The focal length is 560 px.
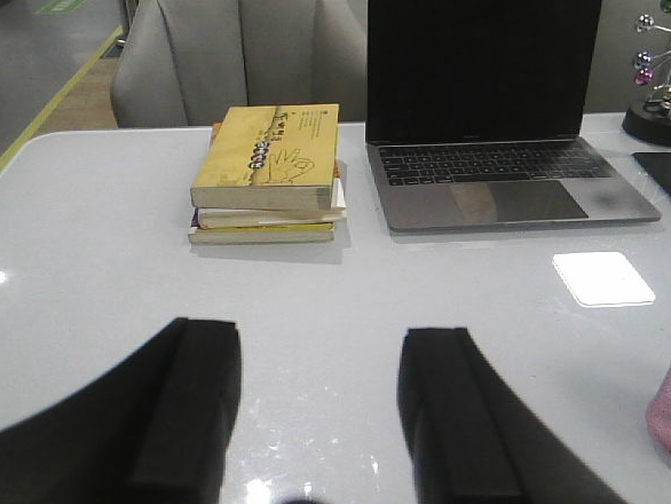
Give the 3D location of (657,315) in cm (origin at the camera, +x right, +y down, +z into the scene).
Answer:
(28.7, 5.6, 51.2)

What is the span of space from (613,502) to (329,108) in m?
0.683

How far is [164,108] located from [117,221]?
1.440 feet

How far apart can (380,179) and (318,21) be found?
47.3 centimetres

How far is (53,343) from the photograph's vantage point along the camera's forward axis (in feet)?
1.579

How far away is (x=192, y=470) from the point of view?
0.248ft

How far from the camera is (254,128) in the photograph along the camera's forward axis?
0.676 metres

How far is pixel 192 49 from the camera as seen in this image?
1014 mm

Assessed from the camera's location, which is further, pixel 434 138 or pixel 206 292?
pixel 434 138

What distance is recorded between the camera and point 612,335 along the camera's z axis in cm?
49.3

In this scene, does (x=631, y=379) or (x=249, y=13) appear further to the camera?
(x=249, y=13)

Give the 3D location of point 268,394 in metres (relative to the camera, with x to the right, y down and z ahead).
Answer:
(-0.052, 0.110, 0.439)

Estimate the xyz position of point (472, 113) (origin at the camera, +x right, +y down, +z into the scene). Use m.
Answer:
(0.186, -0.188, 0.762)

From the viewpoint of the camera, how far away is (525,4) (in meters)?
0.701

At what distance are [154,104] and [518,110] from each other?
2.007 ft

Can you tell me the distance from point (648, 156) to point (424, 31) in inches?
13.56

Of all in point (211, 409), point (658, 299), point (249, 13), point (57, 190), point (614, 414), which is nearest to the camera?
point (211, 409)

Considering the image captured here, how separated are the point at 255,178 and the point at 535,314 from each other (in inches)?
11.84

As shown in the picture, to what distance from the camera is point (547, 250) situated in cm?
59.0

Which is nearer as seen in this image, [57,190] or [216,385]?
[216,385]

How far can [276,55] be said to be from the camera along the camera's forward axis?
1.046m

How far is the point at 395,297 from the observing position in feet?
1.742

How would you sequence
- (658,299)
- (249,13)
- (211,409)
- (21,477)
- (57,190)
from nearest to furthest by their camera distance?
(21,477)
(211,409)
(658,299)
(57,190)
(249,13)
